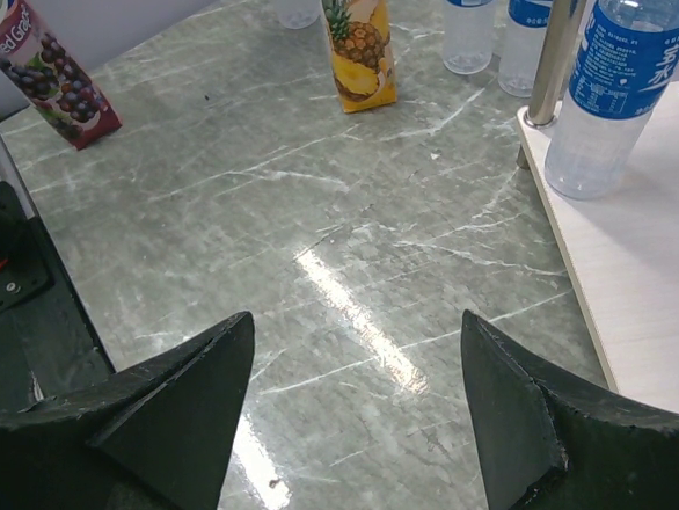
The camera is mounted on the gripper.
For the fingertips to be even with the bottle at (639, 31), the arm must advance 8.1 inches.
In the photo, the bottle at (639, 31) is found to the right of the gripper.
